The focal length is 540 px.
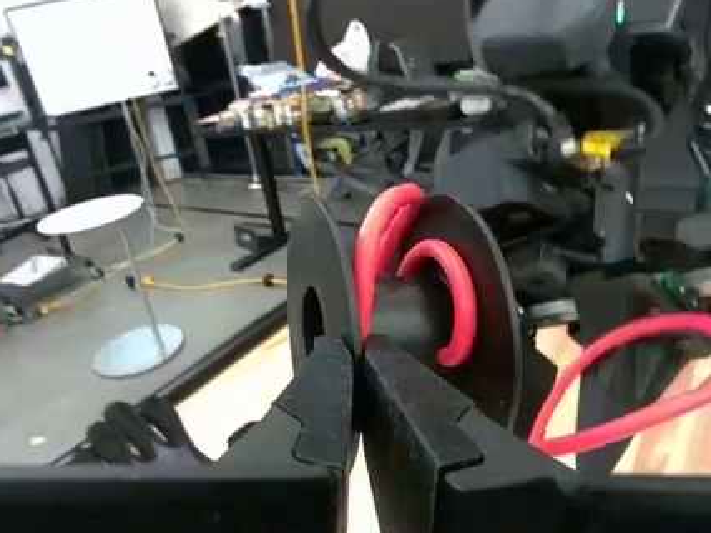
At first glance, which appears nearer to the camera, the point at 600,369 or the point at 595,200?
the point at 600,369

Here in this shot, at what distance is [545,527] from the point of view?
3.8 centimetres

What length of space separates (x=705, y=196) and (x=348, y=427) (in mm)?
496

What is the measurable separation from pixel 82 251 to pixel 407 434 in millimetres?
4129

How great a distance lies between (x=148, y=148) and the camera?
195.06 inches

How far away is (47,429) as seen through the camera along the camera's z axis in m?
1.87

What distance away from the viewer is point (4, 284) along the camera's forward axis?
9.698 feet

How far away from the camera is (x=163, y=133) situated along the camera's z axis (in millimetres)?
5167

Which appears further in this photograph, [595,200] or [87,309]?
[87,309]

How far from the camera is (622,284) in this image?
0.22 meters

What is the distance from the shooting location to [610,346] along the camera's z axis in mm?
217

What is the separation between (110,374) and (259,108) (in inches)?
52.77

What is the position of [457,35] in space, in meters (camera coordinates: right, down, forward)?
(0.591, -1.364, 3.262)

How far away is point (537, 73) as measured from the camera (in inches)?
9.88

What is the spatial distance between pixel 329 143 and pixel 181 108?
223.5 cm

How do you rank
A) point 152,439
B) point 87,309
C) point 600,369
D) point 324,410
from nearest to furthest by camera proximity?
point 324,410, point 600,369, point 152,439, point 87,309

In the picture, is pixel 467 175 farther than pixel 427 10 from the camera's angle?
No

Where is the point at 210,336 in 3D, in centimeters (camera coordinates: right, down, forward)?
(-67.2, 32.1, 241.2)

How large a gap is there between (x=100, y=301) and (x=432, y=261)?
316.0 cm

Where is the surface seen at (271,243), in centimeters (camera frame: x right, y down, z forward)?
(-52.8, -14.4, 330.9)

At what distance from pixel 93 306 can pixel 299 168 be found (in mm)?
1716

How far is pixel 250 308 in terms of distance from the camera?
263.6cm

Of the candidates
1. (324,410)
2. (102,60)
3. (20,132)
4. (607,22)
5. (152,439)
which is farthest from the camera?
(102,60)
